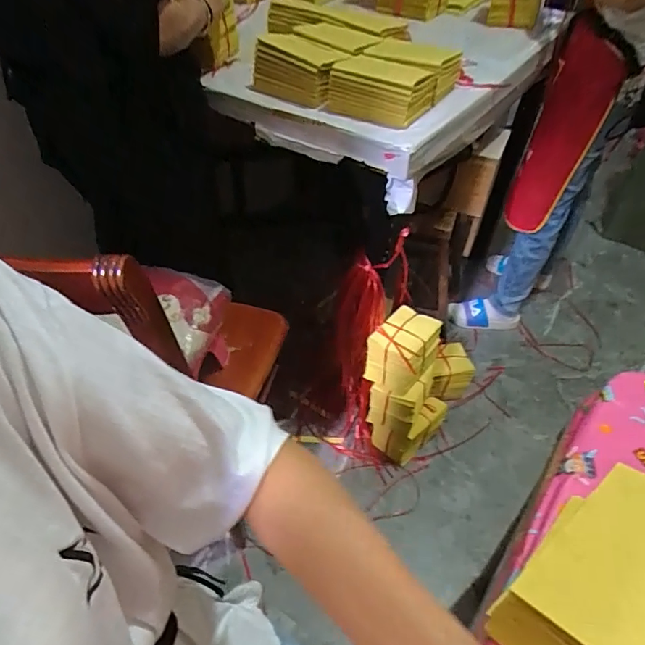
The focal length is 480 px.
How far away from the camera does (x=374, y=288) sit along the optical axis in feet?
3.56

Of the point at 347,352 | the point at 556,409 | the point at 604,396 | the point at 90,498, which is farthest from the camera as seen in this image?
the point at 556,409

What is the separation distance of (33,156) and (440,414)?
1.19 metres

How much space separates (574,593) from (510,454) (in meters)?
1.03

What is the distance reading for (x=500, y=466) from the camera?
1.30m

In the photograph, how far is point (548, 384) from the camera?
4.804 ft

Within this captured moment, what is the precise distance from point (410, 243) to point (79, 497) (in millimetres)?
1552

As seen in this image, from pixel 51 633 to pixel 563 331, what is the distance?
1.70 meters

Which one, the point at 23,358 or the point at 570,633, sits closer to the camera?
the point at 23,358

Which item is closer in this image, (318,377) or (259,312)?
(259,312)

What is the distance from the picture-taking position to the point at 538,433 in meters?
1.36

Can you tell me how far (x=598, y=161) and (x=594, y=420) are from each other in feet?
3.25

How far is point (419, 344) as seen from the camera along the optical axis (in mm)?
1124

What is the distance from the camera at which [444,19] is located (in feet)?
4.37

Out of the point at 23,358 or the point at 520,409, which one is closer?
the point at 23,358

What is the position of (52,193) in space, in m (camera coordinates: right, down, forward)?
(-0.666, -0.318, 1.192)

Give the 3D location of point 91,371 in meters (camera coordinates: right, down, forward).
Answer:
(-0.116, 0.025, 0.240)

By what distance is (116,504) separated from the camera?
0.29 meters

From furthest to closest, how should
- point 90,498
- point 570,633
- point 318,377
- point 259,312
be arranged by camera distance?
point 318,377, point 259,312, point 570,633, point 90,498

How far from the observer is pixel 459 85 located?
0.98 meters

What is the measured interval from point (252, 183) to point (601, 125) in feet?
3.22

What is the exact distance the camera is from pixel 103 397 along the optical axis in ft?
0.79

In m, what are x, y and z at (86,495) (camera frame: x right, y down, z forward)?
(-0.130, 0.095, 0.259)
